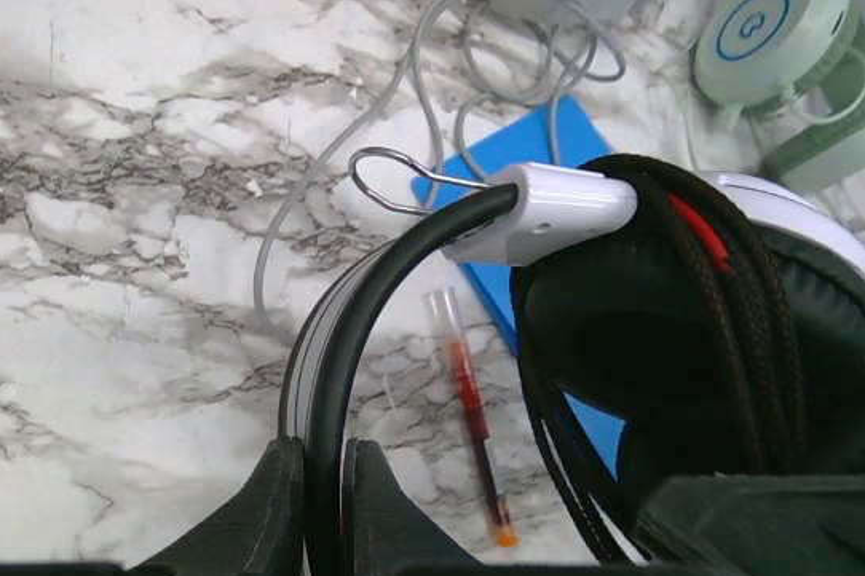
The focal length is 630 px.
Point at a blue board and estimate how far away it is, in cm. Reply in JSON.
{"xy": [524, 141], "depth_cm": 38.7}
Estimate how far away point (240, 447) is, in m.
0.28
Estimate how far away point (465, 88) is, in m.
0.38
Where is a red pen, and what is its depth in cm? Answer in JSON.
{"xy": [442, 303], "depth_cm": 34.2}
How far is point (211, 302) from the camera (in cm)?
28.5
